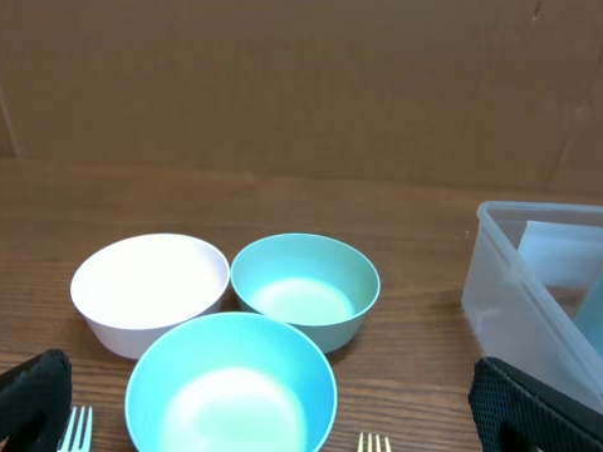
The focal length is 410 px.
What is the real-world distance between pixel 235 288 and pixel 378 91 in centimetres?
37.6

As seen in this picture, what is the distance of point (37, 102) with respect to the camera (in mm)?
569

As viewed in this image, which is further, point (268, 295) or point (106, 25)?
point (106, 25)

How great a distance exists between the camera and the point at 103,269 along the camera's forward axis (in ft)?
1.056

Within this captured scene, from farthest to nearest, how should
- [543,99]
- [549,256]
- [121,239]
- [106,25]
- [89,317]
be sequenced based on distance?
[543,99]
[106,25]
[121,239]
[549,256]
[89,317]

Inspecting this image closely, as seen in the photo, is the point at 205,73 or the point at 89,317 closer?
the point at 89,317

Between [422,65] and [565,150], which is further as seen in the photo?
[565,150]

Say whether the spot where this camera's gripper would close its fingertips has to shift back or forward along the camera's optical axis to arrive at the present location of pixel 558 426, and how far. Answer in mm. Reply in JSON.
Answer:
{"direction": "back", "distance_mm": 25}

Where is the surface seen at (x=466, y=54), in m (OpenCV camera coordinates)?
(0.211, -0.220, 0.537)

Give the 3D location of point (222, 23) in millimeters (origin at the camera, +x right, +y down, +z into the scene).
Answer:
(-101, -260, 516)

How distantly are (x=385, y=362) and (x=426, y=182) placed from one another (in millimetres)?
373

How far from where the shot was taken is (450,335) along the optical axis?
13.85 inches

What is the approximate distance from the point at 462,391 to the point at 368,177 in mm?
375

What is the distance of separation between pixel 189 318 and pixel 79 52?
1.506 feet

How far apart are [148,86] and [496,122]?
1.597 ft

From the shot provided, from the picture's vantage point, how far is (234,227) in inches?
18.74

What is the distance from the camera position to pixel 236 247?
1.450 ft

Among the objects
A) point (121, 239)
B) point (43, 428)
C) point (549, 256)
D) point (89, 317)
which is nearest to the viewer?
point (43, 428)

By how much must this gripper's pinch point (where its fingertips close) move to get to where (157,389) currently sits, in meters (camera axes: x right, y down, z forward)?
(-0.083, 0.068, 0.152)

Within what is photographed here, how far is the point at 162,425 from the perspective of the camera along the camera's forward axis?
245 mm

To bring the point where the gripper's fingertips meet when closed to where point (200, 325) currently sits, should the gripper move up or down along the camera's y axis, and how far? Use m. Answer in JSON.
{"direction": "down", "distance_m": 0.033}

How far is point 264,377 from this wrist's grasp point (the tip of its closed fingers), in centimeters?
20.3

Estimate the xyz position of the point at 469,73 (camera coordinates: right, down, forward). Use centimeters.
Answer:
(21.9, -20.0, 54.8)

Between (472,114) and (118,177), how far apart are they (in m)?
0.507

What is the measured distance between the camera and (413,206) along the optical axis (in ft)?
1.840

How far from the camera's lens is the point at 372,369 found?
1.027 ft

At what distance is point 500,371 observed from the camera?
0.088m
